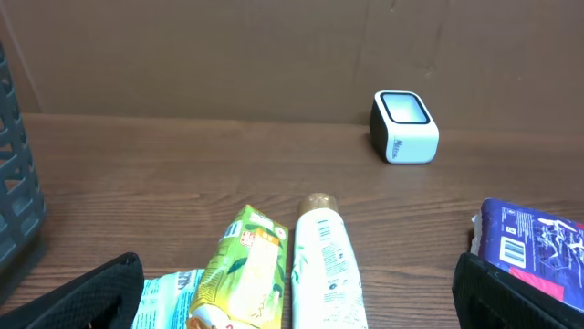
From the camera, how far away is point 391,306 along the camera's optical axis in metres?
0.272

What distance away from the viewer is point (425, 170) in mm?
489

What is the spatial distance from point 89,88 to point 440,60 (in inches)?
27.55

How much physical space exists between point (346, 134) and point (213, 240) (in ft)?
1.161

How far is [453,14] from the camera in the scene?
1.764ft

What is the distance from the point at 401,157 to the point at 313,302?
32.7 centimetres

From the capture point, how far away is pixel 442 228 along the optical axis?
0.367 meters

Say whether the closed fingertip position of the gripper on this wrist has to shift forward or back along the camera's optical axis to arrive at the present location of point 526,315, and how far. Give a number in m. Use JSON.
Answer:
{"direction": "back", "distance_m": 0.033}

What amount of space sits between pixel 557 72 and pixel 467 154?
28.0cm

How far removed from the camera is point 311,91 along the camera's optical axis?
60.4cm

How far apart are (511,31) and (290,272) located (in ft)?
1.996

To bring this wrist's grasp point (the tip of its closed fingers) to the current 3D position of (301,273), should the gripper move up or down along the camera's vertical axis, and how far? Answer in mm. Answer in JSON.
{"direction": "down", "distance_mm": 62}

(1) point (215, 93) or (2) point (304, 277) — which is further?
(1) point (215, 93)

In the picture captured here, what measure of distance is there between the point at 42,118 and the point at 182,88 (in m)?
0.271

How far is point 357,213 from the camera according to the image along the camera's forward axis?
1.257 ft

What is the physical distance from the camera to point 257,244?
26.2 cm

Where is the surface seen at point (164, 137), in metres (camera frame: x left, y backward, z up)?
(0.231, -0.533, 0.050)

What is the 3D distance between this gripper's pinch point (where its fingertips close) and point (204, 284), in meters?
0.153

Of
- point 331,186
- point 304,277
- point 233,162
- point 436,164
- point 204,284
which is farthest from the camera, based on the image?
point 436,164

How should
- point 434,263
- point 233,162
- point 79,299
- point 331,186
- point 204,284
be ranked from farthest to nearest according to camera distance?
point 233,162 > point 331,186 > point 434,263 > point 204,284 > point 79,299

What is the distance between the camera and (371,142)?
56.5cm

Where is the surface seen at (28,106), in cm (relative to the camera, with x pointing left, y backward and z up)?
(54.5, -60.5, 12.1)

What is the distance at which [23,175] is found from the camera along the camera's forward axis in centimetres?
25.1

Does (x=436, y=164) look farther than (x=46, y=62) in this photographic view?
No

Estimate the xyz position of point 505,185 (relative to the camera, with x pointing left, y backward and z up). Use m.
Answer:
(-0.334, -0.462, -0.033)

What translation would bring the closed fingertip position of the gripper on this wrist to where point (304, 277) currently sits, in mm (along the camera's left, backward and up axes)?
(-11, -163, -64)

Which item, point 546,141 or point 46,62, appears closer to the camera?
point 46,62
